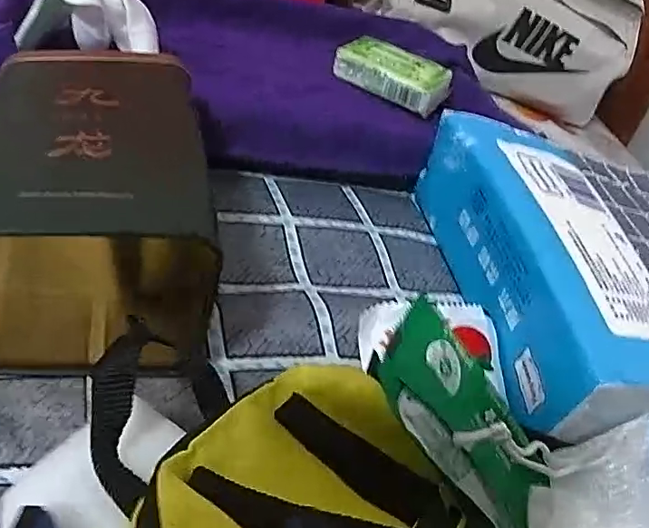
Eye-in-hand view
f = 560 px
### What is the depth value of the point at (76, 142)? Give it in centimetres.
15.3 centimetres

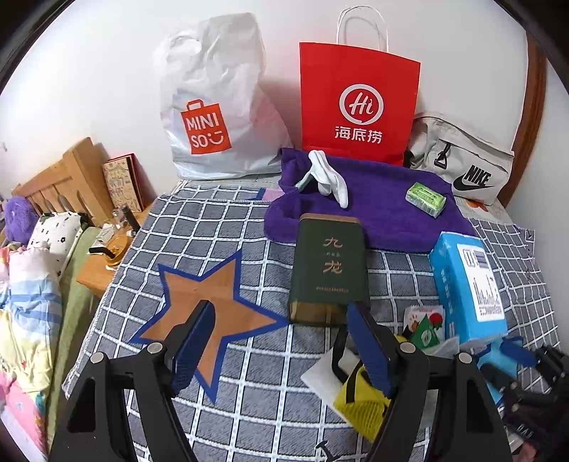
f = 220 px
### What is the depth value of the point at (150, 309)? Give it in centimetres.
24.5 centimetres

